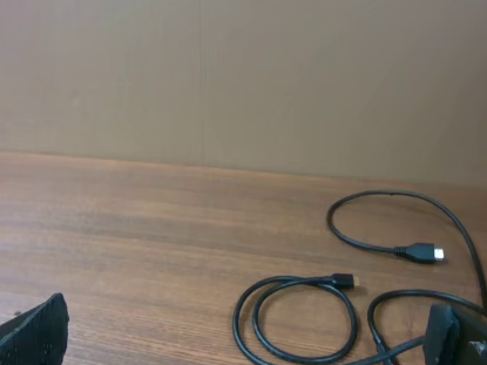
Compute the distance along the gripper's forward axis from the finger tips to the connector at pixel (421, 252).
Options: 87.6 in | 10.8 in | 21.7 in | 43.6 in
10.8 in
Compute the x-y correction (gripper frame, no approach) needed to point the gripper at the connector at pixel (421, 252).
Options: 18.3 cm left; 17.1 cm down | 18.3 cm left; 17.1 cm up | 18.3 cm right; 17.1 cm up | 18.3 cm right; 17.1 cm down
18.3 cm right; 17.1 cm down
